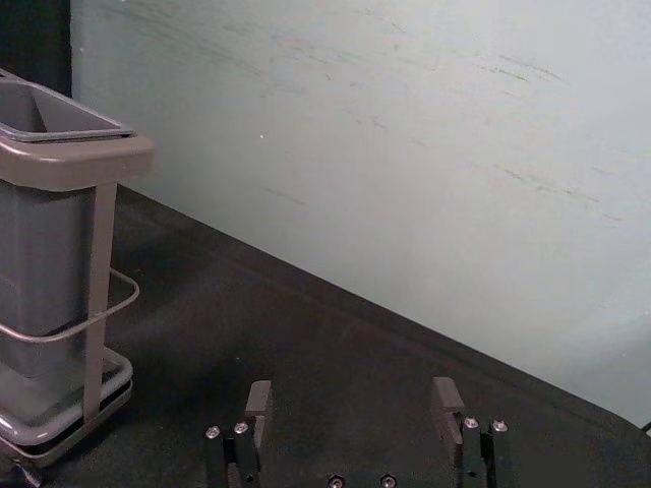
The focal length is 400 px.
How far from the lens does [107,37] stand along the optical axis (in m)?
0.76

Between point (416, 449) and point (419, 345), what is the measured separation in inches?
4.71

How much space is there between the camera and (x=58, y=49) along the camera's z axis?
758 millimetres

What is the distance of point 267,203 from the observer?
0.78m

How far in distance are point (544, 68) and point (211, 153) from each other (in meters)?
0.58

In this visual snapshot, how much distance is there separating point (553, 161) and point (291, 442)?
0.56 metres

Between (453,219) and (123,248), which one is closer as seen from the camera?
(123,248)

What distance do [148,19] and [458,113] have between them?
576 millimetres

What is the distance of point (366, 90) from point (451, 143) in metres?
0.16

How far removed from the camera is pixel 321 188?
28.93 inches

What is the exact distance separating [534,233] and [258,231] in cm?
50.1

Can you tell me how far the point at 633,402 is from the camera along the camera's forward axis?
2.290 feet

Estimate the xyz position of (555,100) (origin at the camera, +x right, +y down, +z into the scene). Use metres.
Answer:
(0.335, -0.211, 0.576)

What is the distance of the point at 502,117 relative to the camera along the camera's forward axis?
60.4cm

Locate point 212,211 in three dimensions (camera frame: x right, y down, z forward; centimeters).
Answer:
(-23.3, -6.9, 82.8)

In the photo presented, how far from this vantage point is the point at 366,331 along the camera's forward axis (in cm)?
38.8

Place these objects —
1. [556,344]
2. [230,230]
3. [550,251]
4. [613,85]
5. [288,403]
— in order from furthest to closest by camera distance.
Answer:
[230,230] → [556,344] → [550,251] → [613,85] → [288,403]

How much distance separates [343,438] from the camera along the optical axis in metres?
0.28

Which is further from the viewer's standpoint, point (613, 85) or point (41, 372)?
point (613, 85)

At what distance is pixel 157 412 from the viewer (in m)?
0.25

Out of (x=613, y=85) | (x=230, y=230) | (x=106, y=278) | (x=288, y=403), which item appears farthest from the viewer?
(x=230, y=230)

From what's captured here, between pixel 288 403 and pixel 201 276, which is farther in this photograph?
pixel 201 276

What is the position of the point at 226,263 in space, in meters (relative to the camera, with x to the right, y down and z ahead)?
(-0.101, 0.019, 0.412)
